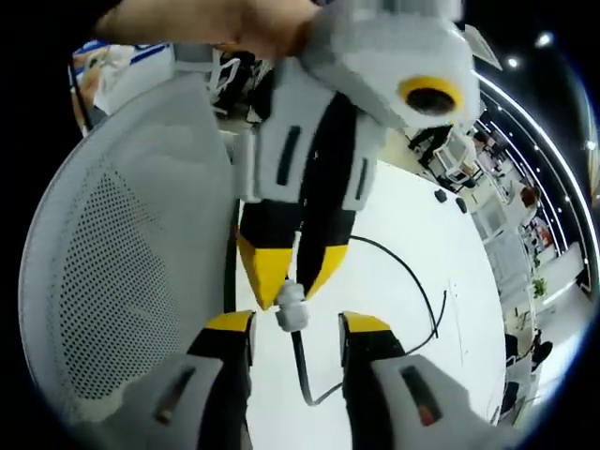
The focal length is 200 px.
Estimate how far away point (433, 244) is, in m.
0.49
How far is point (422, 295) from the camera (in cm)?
37.2
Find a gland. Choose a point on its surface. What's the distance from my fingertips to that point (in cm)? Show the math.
Where the fingertips would meet: at (305, 317), depth: about 12.5 cm
Gland: at (291, 307), depth: about 10.5 cm
Ahead = object depth - fingertip depth = 10.5 - 12.5 = -2.0 cm
Right of the fingertips: about -0.9 cm
Down from the fingertips: about -1.7 cm
Distance = sqrt(ahead^2 + right^2 + down^2) = sqrt((-2.0)^2 + (-0.9)^2 + (-1.7)^2) = 2.8 cm
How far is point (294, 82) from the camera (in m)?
0.07
